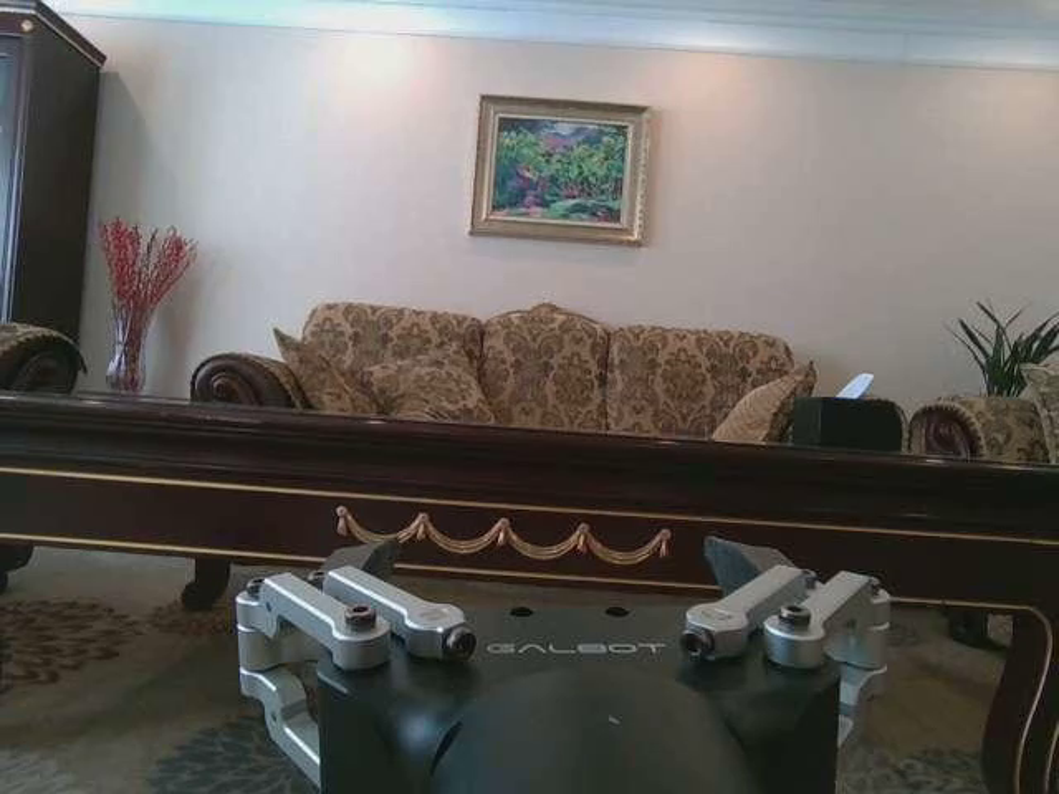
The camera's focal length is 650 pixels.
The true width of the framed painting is 0.8 m.
